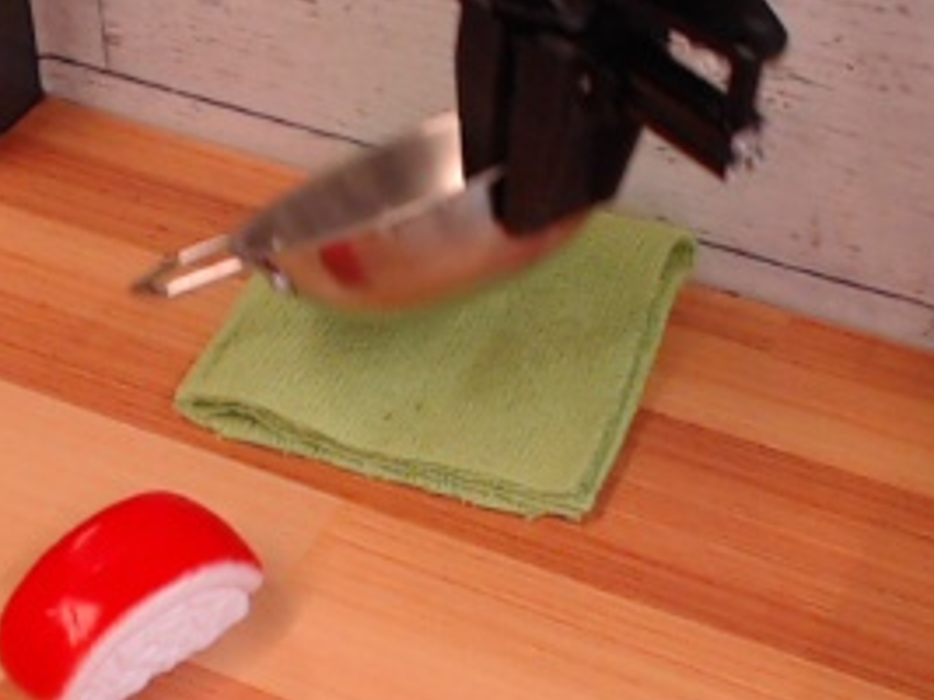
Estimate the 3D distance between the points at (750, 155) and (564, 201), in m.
0.045
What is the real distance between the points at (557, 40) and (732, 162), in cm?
4.2
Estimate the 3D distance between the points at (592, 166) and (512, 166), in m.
0.019
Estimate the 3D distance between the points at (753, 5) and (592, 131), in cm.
4.1
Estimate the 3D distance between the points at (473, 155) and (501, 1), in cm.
3.6
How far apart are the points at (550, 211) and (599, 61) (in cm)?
3.9
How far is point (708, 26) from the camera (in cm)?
38.6
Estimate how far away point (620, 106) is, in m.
0.414
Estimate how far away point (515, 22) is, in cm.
42.2
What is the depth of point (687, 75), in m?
0.406
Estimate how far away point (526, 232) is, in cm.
44.4
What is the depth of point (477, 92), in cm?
43.3
